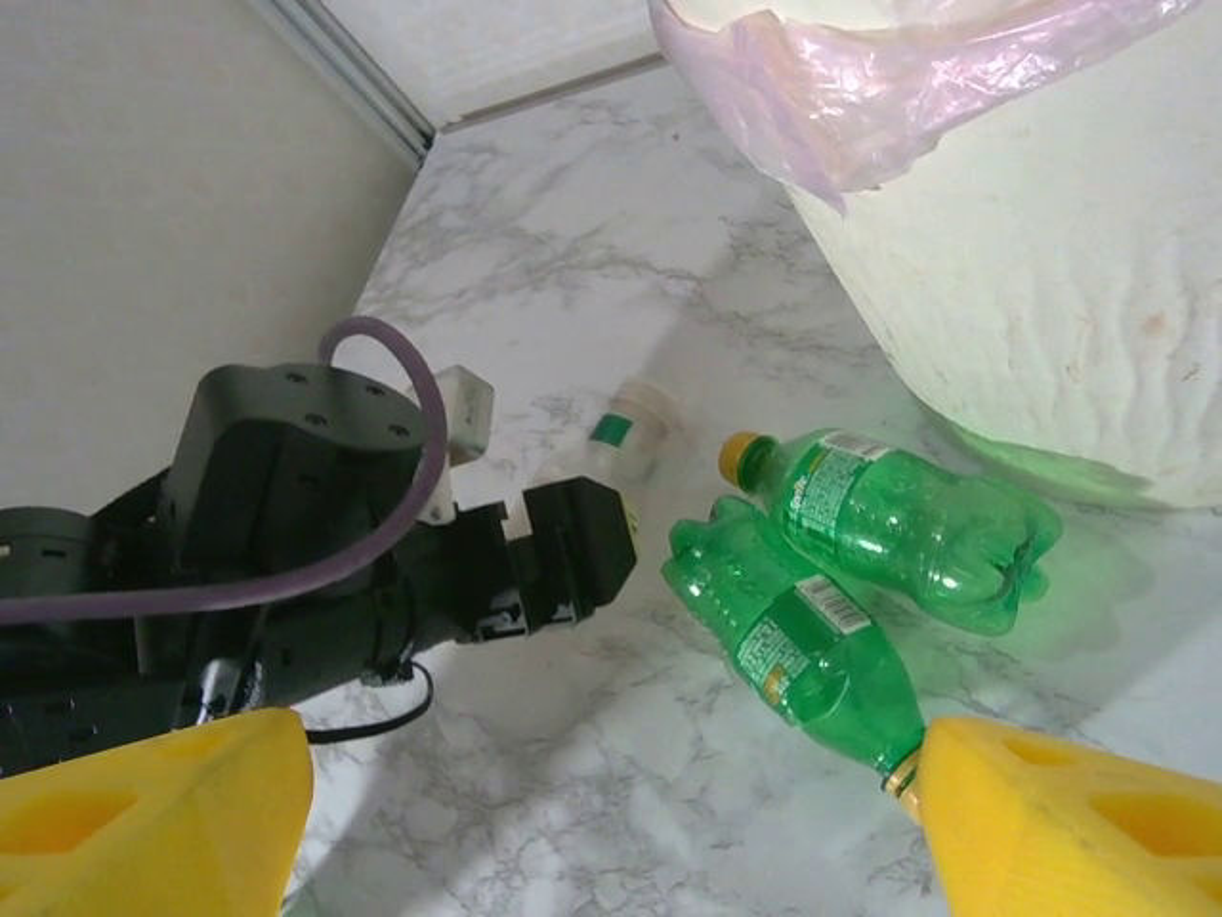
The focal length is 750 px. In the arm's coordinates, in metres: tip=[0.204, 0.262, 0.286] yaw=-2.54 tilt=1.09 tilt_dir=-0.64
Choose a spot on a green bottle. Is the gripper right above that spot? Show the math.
Green bottle: at (896, 518)
Spot straight below the gripper: (987, 881)
Error right in the image: about 0.005 m (measured in the arm's xy plane; from this camera angle, the point appears left of the landing spot)
Error up in the image: about 0.126 m
Image right, in the arm's axes = (cos(yaw), sin(yaw)) = (cos(-2.54), sin(-2.54)) = (-0.824, -0.566)
Image up, in the arm's axes = (-sin(yaw), cos(yaw)) = (0.566, -0.824)
Move = error right * image right + error up * image up = 0.005 * (-0.824, -0.566) + 0.126 * (0.566, -0.824) = (0.067, -0.107) m
New position = tip + move = (0.204, 0.262) + (0.067, -0.107) = (0.271, 0.155) m
Length of the move = sqrt(0.067^2 + (-0.107)^2) = 0.126 m
Lined up (within 0.02 m)? 0.126 >= 0.02, so no
